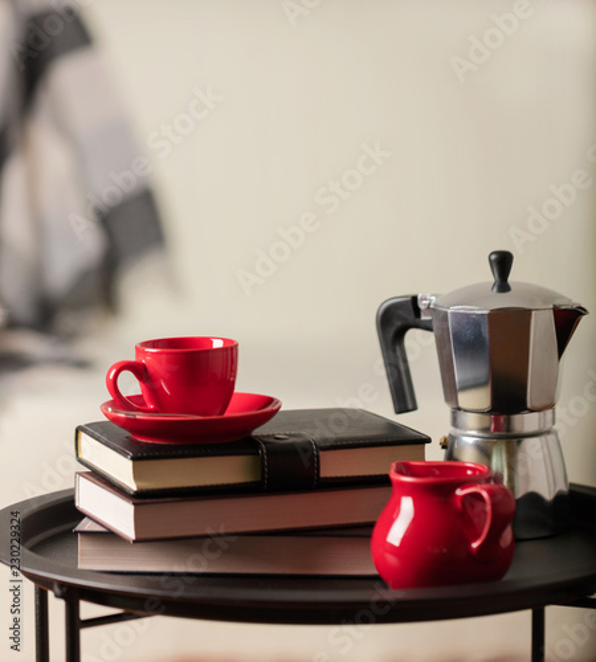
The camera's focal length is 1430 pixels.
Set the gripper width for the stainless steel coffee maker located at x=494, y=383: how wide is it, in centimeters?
14.8cm

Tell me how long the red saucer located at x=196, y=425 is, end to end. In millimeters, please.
109mm

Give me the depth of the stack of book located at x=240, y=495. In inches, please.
36.0in

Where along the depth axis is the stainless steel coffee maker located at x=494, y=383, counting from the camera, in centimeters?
99.5cm

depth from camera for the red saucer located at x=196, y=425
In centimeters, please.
92.7cm

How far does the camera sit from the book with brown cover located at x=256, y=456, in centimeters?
92.3cm

